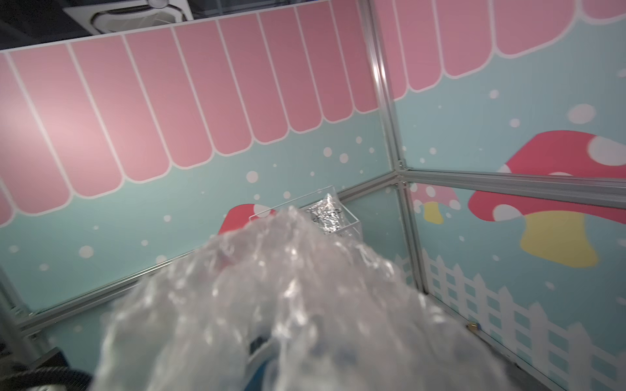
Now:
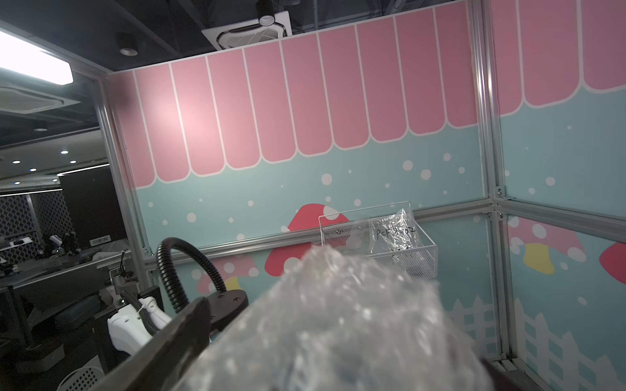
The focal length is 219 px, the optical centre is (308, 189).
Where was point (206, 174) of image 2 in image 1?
[98, 194]
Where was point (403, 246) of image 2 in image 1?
[333, 228]
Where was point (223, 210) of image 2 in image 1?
[131, 233]
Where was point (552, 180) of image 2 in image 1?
[434, 150]
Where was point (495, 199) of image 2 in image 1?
[399, 171]
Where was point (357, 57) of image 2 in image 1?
[264, 47]
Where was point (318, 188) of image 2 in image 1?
[244, 188]
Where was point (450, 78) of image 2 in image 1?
[352, 67]
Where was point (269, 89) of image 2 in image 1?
[168, 84]
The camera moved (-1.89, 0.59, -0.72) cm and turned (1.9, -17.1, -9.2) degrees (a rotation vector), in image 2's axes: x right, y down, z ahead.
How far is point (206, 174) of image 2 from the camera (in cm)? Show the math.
In image 1: (98, 194)
Lens distortion: small
Without the rotation = (98, 194) rotated by (-1.9, 17.1, 9.2) degrees = (199, 177)
Disparity in x = 199 - 206 = -7 px, too small to triangulate
Depth ~ 63.2 cm
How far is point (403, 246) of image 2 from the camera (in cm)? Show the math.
In image 1: (333, 228)
Lens distortion: small
Without the rotation = (333, 228) rotated by (-1.9, 17.1, 9.2) degrees = (396, 248)
Disparity in x = 396 - 403 = -7 px, too small to triangulate
Depth ~ 52.5 cm
